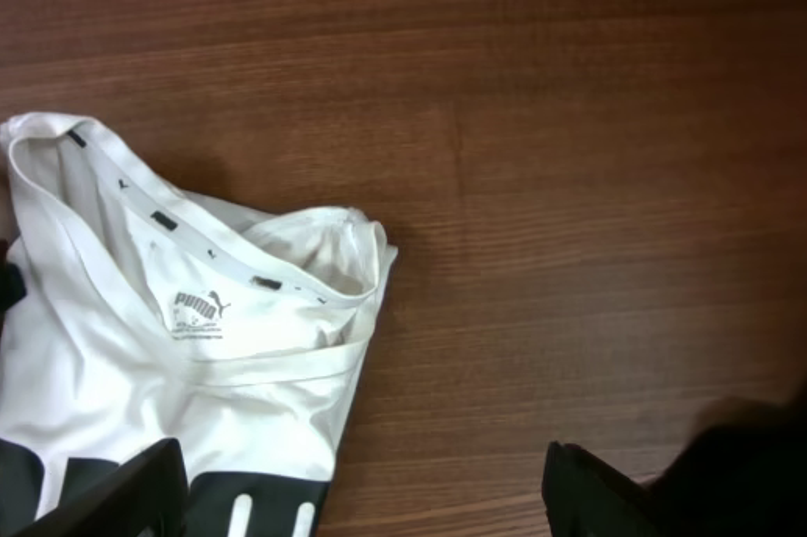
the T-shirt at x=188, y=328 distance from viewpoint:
23.8 cm
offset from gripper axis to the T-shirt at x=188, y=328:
8.9 cm to the left, 4.9 cm down
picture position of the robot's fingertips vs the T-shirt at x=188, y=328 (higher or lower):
lower
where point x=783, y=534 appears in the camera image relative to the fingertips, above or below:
below
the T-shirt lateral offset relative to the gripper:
8.9 cm to the left
